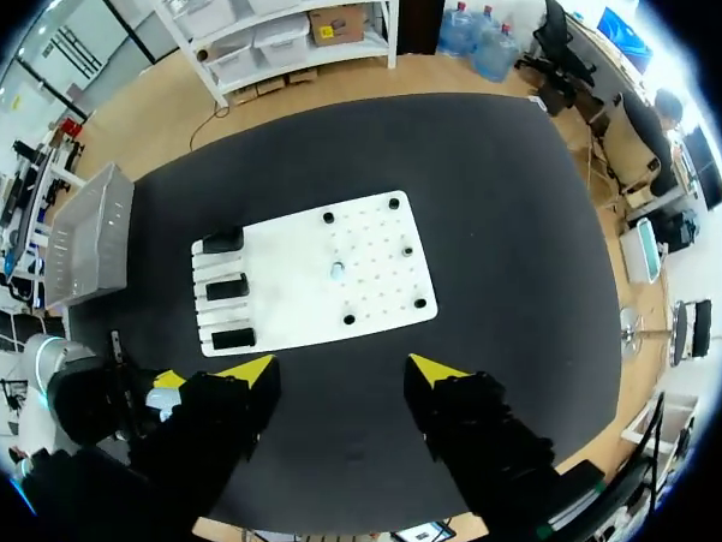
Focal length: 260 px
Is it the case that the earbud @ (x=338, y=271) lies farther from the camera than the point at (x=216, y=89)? No
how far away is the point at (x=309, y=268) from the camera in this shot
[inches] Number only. 11.4
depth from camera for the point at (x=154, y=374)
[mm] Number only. 144
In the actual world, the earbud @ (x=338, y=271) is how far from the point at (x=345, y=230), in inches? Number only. 2.1
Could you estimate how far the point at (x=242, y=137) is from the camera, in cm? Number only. 33.4
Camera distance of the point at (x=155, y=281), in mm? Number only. 298
